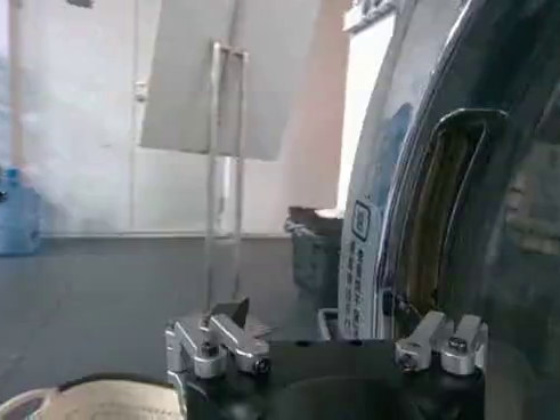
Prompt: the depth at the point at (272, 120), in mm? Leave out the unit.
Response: 1390

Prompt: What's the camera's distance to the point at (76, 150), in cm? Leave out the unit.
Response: 274.7

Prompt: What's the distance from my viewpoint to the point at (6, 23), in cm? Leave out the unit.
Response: 253.6

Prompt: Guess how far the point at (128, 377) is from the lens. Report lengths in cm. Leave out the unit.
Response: 64.4

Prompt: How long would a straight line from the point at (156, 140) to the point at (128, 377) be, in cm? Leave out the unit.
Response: 75.6

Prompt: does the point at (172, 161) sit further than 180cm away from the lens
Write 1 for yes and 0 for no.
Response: 1

